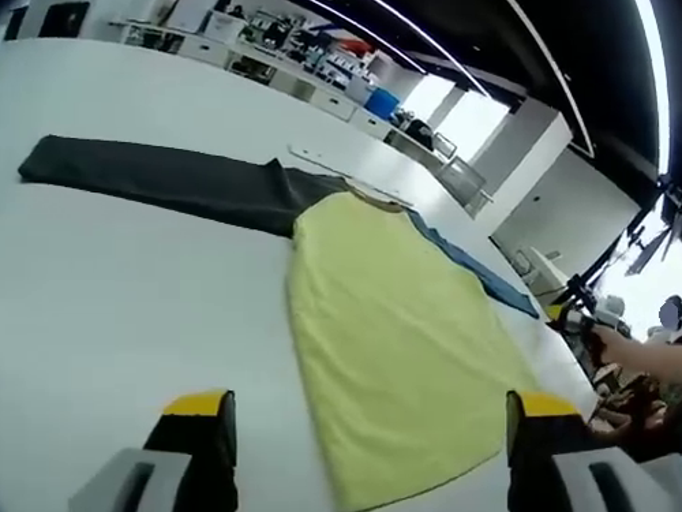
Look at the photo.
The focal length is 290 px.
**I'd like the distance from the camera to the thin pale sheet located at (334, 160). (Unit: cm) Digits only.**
55.8

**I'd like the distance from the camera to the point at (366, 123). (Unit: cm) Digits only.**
231.1

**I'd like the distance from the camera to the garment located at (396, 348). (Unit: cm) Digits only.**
23.5

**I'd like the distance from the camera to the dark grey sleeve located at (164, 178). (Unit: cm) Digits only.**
24.2

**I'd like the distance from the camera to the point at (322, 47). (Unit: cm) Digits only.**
449.9

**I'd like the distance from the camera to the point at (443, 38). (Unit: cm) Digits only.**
365.6

